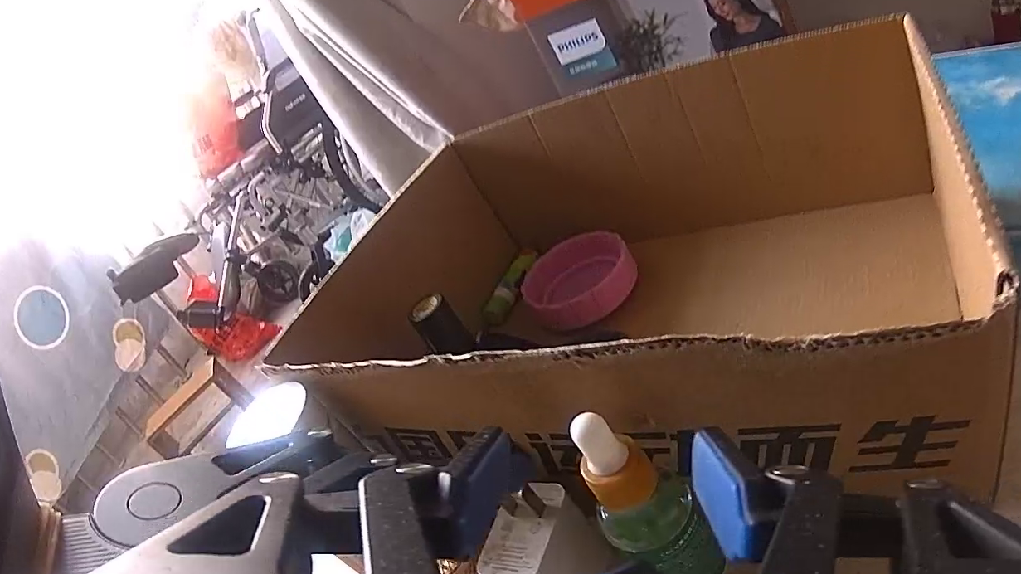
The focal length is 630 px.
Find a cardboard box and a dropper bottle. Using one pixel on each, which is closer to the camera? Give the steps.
Cardboard box: pixel (822, 303), depth ≈ 31.9 cm
Dropper bottle: pixel (652, 520), depth ≈ 19.5 cm
Depths: 19.5 < 31.9
Answer: dropper bottle
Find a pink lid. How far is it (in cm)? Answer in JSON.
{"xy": [569, 269], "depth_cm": 42.8}
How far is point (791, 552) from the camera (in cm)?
6.9
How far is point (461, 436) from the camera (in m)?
0.252
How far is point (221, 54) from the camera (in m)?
2.082
